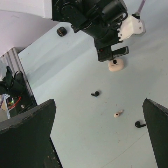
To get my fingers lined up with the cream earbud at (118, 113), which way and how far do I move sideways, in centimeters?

5.8 centimeters right

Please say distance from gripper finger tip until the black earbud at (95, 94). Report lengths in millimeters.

~364 millimeters

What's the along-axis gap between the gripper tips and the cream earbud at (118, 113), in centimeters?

~14.1 centimeters

